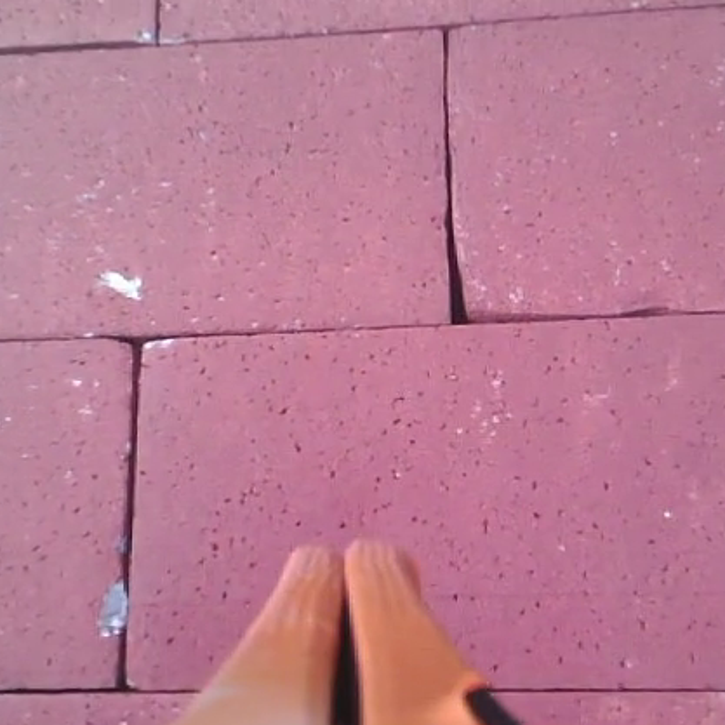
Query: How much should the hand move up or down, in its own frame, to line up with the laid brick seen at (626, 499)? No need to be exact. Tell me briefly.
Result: You'd move 6 cm down.
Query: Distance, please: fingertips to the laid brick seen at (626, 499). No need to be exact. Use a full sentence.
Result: Right now, the laid brick seen at (626, 499) is 18 cm from the gripper tips.
